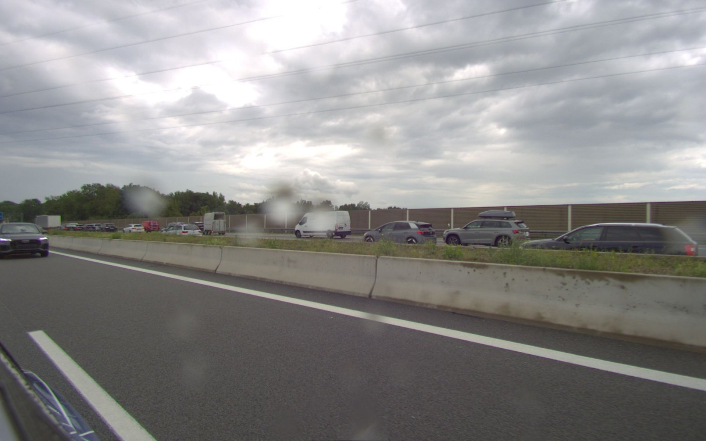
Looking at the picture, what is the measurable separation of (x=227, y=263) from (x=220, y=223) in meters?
36.9

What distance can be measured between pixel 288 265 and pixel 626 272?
6664 millimetres

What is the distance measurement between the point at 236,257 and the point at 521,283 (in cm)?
778

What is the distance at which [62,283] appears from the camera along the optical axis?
9.73 metres

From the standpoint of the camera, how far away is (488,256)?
8.12 m

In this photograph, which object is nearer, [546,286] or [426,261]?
[546,286]

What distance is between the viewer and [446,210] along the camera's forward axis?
119 feet

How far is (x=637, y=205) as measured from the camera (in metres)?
27.1

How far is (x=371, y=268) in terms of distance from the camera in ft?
24.1

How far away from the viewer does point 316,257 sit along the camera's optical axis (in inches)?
334

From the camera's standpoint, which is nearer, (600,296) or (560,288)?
(600,296)

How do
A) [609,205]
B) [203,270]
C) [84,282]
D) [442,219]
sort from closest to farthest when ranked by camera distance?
[84,282], [203,270], [609,205], [442,219]

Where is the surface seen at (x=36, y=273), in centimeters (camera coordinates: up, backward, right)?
(-169, -1171, -992)

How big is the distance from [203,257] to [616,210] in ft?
97.9

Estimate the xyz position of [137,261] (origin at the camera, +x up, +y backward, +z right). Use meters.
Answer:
(-1.72, -15.27, -8.74)

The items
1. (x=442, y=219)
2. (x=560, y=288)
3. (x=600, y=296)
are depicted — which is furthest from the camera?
(x=442, y=219)

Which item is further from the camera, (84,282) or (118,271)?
(118,271)

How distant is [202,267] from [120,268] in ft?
11.3

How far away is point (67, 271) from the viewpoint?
1234cm

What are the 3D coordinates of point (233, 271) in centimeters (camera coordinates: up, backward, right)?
(-144, -1052, -326)

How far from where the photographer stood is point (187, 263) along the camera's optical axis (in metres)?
12.5

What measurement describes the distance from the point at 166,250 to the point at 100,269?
214 cm

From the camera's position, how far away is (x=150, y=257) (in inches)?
580
